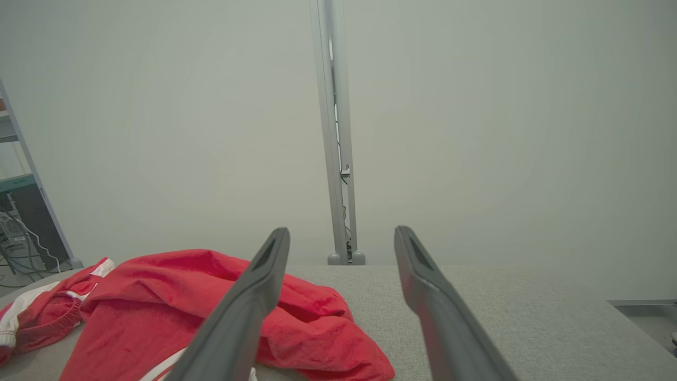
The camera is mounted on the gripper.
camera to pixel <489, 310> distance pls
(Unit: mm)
336 millimetres.
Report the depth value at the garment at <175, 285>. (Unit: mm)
251 millimetres.
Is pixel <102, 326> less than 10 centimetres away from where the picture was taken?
No.
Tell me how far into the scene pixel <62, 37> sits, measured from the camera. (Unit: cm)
65.0 centimetres.
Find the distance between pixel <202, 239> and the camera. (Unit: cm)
79.3 centimetres.
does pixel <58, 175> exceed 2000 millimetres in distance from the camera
No.
